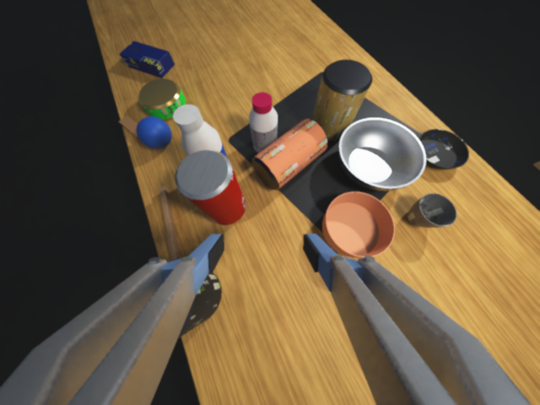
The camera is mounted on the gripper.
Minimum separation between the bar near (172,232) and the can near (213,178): 5.9 cm
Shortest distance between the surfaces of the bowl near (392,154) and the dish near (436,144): 2.6 cm
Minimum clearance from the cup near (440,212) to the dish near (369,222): 4.2 cm
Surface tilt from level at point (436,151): 0 deg
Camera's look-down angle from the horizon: 69 deg
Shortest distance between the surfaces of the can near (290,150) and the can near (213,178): 4.3 cm
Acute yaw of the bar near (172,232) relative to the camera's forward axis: 17 deg
